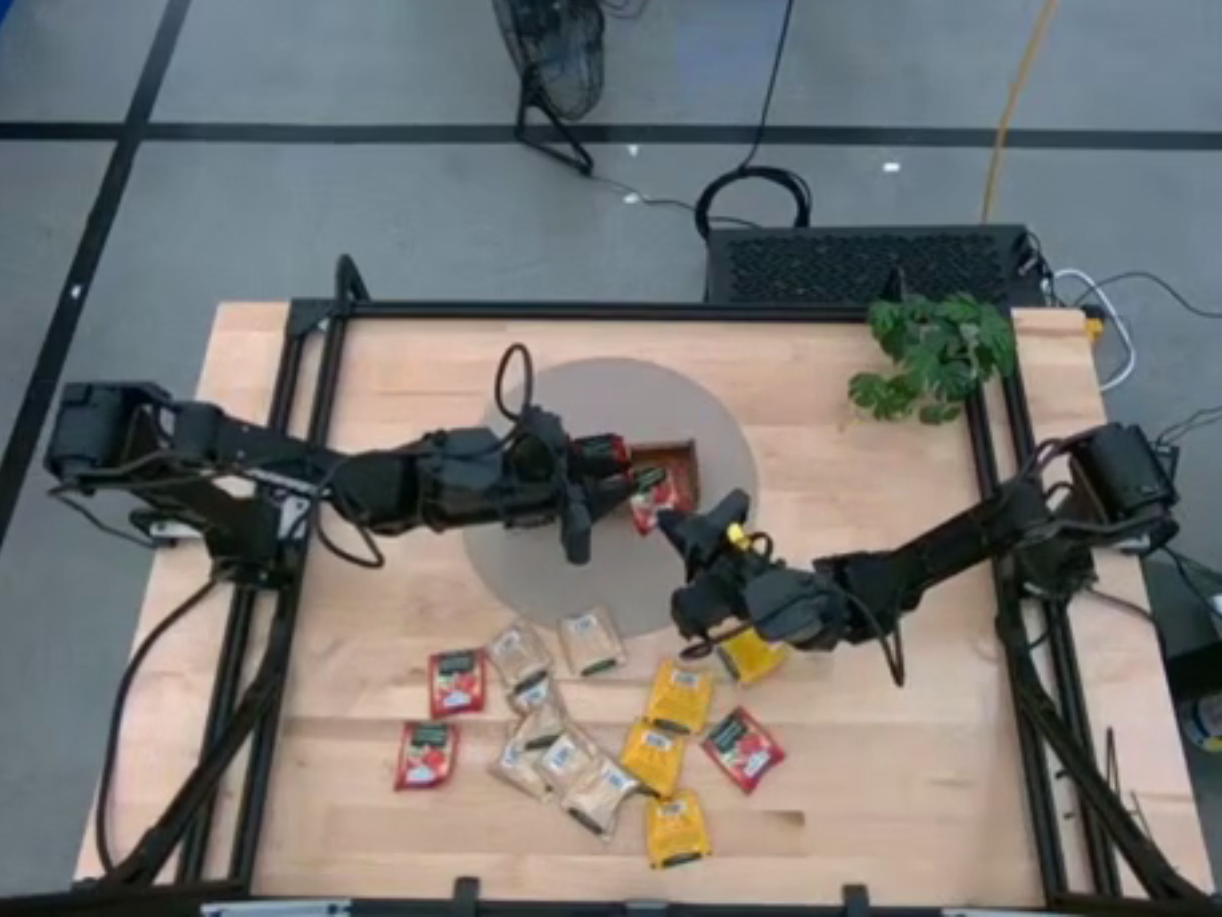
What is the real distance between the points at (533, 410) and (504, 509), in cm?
10.1
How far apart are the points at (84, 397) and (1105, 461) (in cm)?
82.0
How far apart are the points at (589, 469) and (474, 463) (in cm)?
17.3
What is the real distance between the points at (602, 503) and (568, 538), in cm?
8.3
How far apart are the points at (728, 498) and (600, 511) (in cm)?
14.1
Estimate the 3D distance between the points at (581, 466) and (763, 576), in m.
0.219
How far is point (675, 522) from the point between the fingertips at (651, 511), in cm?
3.5
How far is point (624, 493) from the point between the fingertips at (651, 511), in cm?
4.4
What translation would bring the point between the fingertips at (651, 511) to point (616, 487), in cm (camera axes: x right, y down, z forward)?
-3.6, -2.8, -3.7
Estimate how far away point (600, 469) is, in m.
0.899
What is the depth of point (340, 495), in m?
0.781
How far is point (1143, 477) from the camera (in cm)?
65.9
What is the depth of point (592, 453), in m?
0.892
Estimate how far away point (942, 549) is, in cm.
73.1
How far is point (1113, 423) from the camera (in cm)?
69.1
